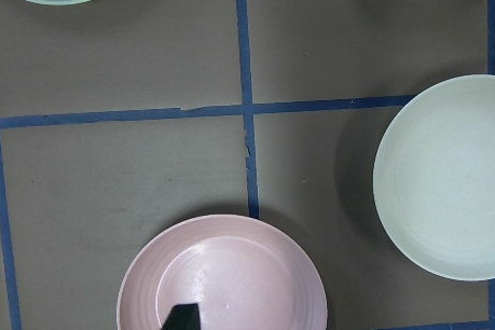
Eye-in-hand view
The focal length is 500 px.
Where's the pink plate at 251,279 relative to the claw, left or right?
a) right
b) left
b
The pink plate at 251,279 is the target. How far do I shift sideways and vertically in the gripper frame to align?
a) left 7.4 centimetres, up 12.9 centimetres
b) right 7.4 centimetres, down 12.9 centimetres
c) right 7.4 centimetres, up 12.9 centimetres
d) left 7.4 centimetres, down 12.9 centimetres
d
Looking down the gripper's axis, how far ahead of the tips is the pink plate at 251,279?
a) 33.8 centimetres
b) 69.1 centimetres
a
